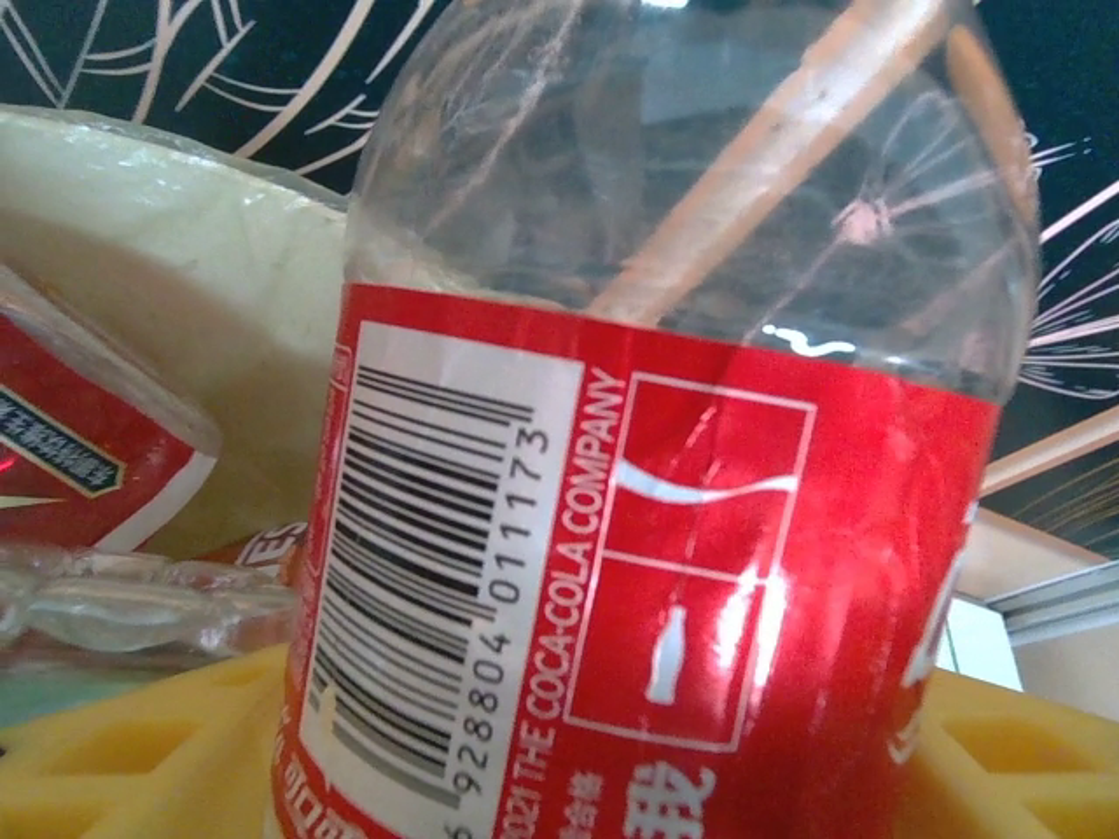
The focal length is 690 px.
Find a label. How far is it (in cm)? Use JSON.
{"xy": [626, 581], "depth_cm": 5.3}
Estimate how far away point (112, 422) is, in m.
0.13
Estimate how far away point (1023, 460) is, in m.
0.52
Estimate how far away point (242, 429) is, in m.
0.22
